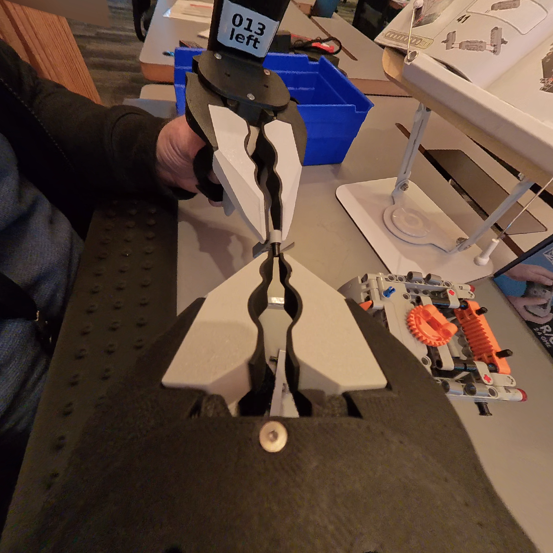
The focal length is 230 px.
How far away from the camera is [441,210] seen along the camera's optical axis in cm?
39.6

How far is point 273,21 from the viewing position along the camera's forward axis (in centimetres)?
16.6

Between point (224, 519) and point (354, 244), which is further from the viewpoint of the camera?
point (354, 244)

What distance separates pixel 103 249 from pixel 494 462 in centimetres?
44.0

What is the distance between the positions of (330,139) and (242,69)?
0.248 m

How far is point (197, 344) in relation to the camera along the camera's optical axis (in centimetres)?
7.5

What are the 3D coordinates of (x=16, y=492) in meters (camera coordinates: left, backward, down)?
(0.172, -0.153, 0.143)

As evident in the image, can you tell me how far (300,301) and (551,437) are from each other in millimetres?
323

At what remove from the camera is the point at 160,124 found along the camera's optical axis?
0.794 feet

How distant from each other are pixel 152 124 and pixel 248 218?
7.63 inches

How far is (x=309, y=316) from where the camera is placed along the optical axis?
86mm

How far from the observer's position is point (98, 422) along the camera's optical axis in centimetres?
5.5

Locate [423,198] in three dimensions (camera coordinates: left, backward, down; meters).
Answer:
(-0.258, -0.410, -0.137)

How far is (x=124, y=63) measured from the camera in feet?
7.680

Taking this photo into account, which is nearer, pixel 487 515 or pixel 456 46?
pixel 487 515

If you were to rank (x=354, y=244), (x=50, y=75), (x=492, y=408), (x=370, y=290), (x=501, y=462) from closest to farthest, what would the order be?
(x=370, y=290), (x=501, y=462), (x=492, y=408), (x=354, y=244), (x=50, y=75)

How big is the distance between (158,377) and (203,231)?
0.913ft

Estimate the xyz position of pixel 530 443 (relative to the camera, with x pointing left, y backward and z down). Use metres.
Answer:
(-0.240, -0.221, 0.158)

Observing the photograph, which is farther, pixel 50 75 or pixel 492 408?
pixel 50 75

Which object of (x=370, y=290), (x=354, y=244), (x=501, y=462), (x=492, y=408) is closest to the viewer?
(x=370, y=290)

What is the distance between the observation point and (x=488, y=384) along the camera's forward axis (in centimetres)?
15.0

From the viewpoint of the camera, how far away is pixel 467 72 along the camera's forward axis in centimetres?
21.8

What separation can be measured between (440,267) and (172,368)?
0.369 meters
